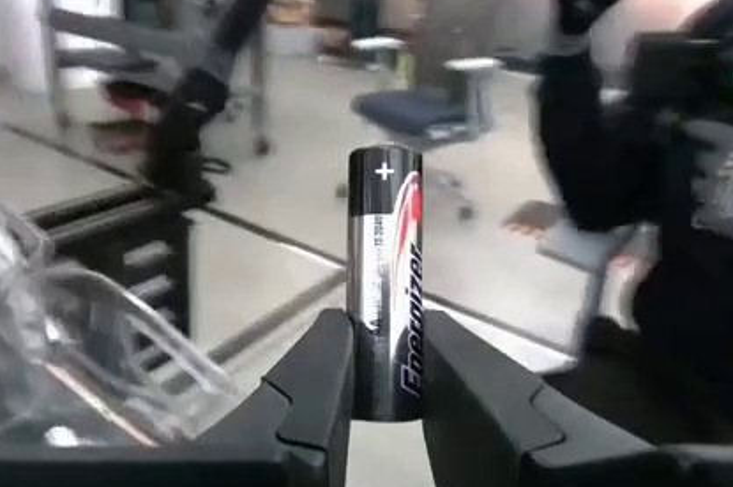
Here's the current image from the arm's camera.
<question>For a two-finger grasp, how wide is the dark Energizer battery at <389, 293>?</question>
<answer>Width-wise, the dark Energizer battery at <389, 293> comes in at 1.3 cm.</answer>
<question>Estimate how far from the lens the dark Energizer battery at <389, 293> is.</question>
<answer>The dark Energizer battery at <389, 293> lies at roughly 10.1 cm from the camera.</answer>
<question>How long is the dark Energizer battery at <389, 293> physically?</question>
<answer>In the real world, the longest dimension of the dark Energizer battery at <389, 293> is about 4.9 cm.</answer>
